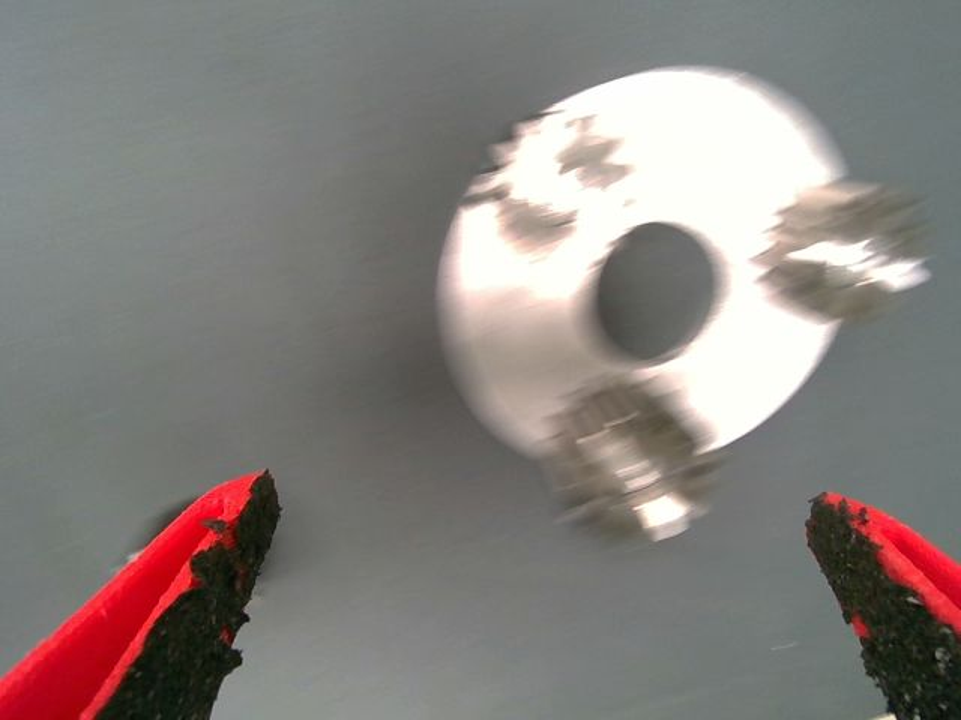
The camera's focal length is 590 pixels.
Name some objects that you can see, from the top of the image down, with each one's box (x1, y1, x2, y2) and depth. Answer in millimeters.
- silver metal disc: [438, 68, 844, 456], 179 mm
- small metal gear: [462, 111, 629, 260], 169 mm
- small metal gear: [758, 180, 928, 320], 185 mm
- small metal gear: [544, 380, 719, 540], 185 mm

